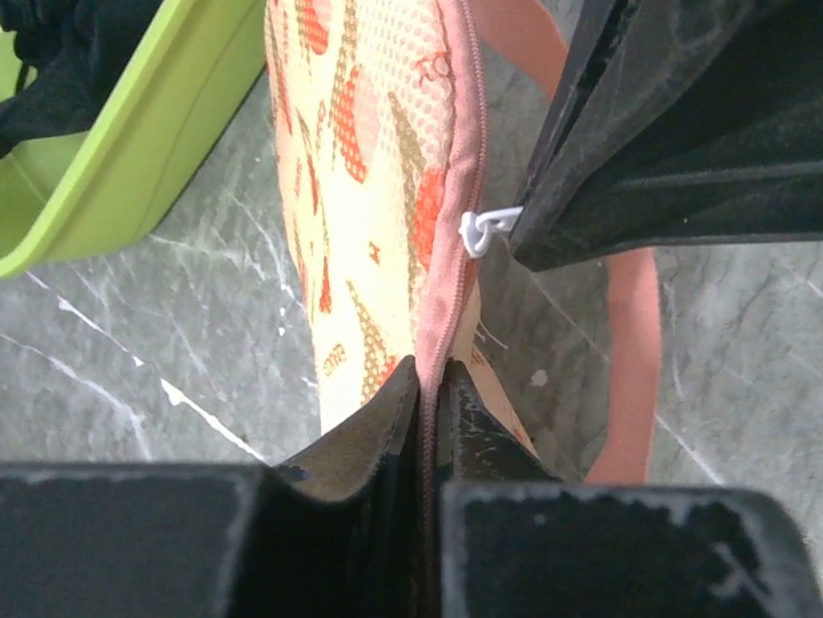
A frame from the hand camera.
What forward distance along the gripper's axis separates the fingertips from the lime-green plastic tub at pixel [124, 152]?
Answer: 147 millimetres forward.
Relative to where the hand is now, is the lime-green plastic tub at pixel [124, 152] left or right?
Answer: I'm going with left.
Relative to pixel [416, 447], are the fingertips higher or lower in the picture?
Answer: In the picture, the fingertips appear higher than pixel [416, 447].
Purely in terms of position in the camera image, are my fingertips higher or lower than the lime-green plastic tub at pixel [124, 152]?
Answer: The fingertips are lower in the camera image.
